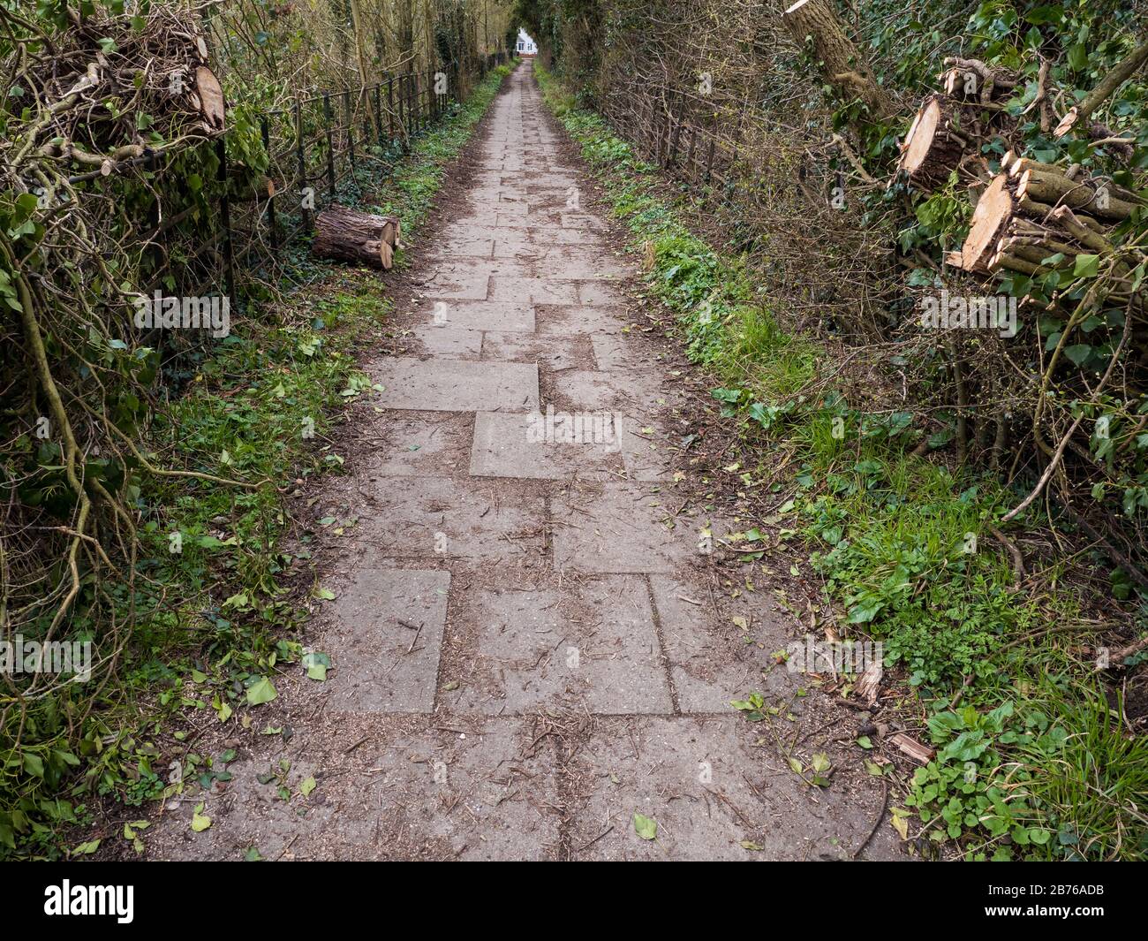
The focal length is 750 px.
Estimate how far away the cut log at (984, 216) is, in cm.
275.8
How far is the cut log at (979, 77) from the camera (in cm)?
321.3
